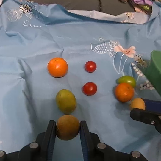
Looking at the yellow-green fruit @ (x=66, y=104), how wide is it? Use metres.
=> 0.043 metres
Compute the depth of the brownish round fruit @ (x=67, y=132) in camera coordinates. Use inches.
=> 4.3 inches
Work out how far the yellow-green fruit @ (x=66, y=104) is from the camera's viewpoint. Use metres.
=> 0.188 metres
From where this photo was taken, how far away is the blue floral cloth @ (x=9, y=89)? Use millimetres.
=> 200 millimetres
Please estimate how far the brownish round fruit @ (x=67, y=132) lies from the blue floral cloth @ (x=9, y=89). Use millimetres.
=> 153 millimetres
